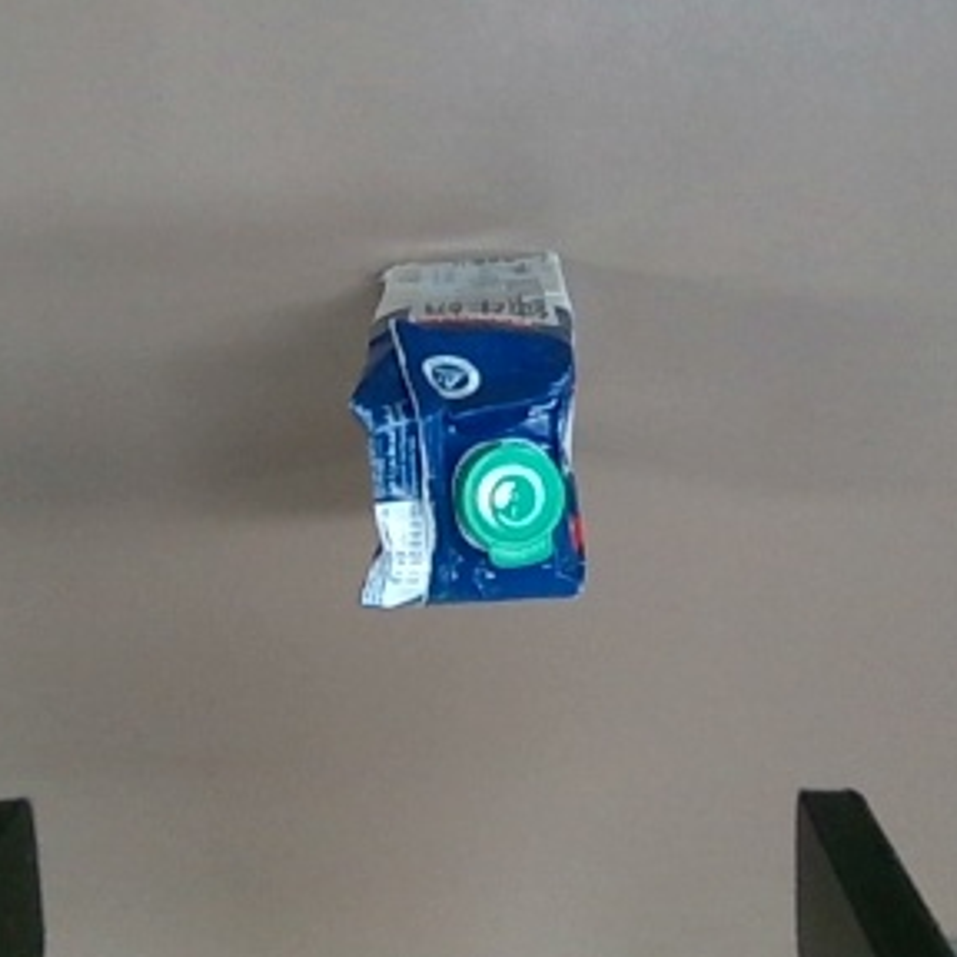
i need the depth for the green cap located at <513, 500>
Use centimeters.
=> 36.7
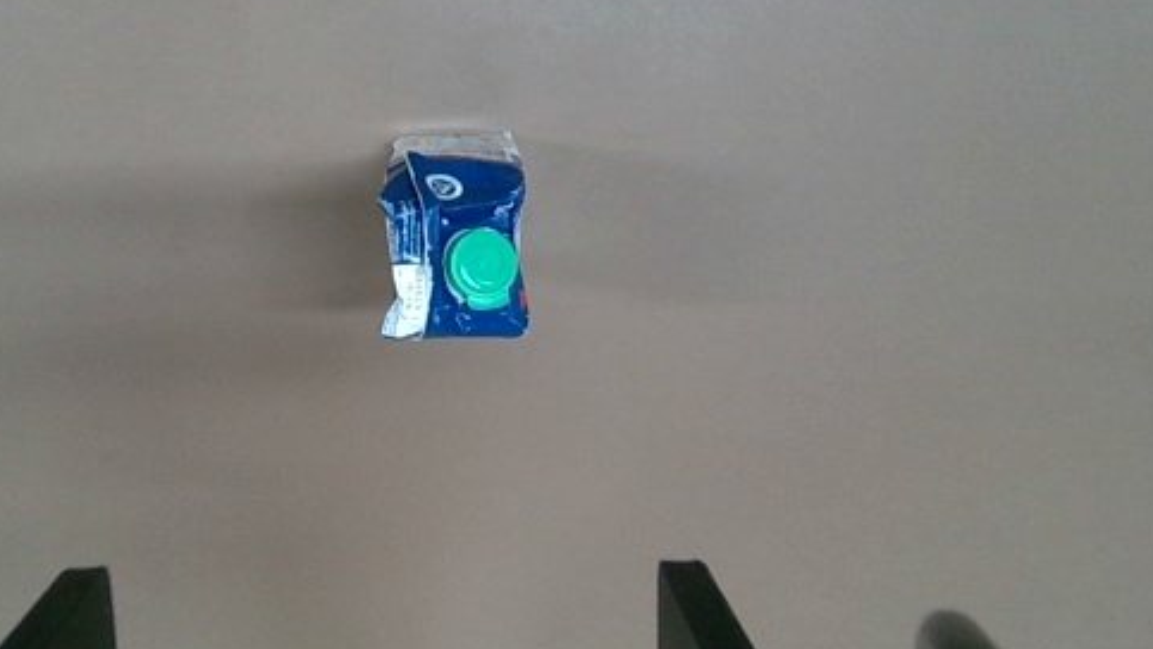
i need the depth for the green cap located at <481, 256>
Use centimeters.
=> 39.8
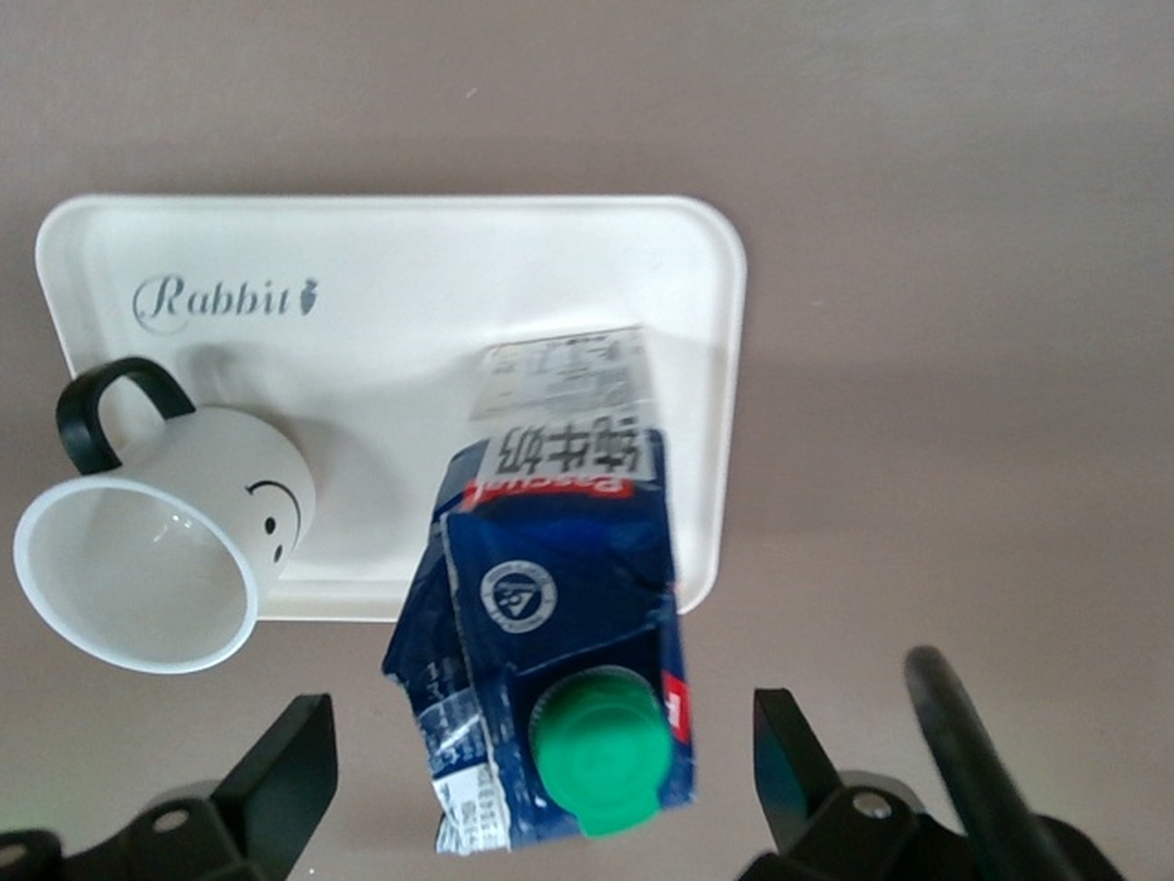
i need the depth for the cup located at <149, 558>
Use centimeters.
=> 31.2
